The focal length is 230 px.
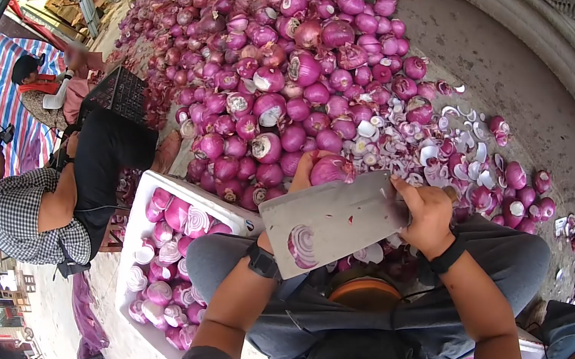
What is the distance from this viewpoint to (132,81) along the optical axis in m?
0.945

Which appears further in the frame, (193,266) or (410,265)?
(410,265)

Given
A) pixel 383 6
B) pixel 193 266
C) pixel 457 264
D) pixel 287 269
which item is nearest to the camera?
pixel 287 269

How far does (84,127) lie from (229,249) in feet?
2.042

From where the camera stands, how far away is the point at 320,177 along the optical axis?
30.5 centimetres

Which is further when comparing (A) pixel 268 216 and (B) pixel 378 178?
(B) pixel 378 178

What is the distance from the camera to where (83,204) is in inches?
20.48

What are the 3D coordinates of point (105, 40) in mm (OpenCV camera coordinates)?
(-2001, -1525, 1620)

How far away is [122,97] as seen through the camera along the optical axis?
0.890 metres

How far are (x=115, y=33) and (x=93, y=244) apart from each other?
2.318 metres

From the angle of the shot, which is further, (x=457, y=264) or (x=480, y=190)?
(x=480, y=190)

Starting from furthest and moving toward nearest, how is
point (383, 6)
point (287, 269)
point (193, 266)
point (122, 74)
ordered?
point (122, 74)
point (383, 6)
point (193, 266)
point (287, 269)

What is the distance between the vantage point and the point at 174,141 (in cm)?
94.4

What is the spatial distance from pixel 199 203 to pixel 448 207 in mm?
538

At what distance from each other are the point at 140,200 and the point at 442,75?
117.4 centimetres

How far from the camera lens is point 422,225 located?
26.7cm

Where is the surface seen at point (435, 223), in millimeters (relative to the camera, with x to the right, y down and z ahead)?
(197, 59, 264)

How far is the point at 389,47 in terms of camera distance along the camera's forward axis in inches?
26.45

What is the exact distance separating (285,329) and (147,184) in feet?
1.890

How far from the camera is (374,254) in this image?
606 mm

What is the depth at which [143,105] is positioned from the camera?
102.8 cm

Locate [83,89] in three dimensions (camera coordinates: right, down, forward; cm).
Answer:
(-121.7, -53.3, 90.5)

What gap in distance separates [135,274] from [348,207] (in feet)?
2.482
